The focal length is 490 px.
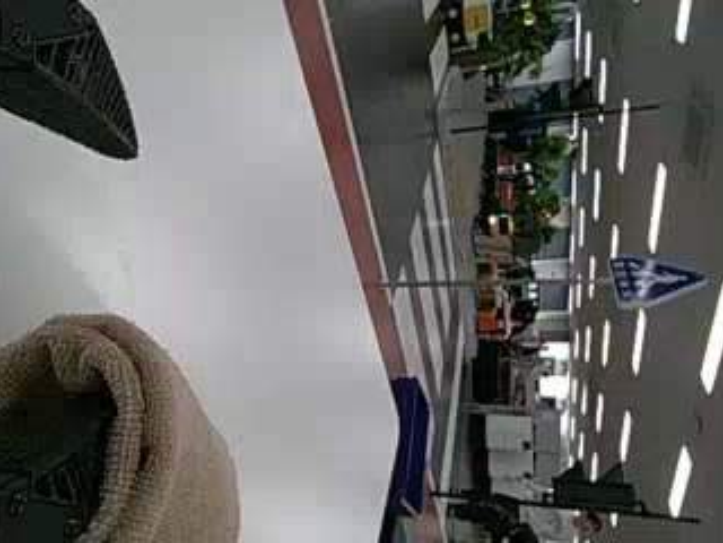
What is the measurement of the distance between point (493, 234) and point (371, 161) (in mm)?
5601

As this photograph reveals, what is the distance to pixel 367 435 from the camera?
2.135ft

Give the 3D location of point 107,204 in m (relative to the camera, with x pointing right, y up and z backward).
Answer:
(-0.133, 0.035, -0.245)

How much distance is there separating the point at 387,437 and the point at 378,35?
3.877m

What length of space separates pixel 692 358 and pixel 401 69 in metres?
4.345

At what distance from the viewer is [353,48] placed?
338.2 cm

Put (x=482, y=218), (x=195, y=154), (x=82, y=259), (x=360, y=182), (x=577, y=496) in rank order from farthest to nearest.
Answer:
(x=482, y=218) > (x=577, y=496) > (x=360, y=182) > (x=195, y=154) > (x=82, y=259)

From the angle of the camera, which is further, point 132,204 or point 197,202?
point 197,202

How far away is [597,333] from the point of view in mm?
8602

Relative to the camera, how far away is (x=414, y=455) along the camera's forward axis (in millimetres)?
2278

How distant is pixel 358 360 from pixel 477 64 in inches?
337.79

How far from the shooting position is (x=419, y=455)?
231.7cm

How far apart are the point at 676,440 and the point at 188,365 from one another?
7228mm

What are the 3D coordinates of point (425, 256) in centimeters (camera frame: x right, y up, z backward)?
(69.6, 16.3, -547.1)

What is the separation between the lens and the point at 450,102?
7309 mm

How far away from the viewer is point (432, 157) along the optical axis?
6098 mm

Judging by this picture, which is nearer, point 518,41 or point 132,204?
point 132,204

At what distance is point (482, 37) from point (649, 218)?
384.6cm

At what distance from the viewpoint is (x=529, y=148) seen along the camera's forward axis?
371.56 inches

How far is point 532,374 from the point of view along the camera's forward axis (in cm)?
860.8

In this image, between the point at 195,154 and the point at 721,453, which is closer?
the point at 195,154

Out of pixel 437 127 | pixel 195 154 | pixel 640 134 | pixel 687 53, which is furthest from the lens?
pixel 640 134

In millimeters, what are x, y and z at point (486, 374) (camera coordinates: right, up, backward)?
(2140, -1773, -8615)
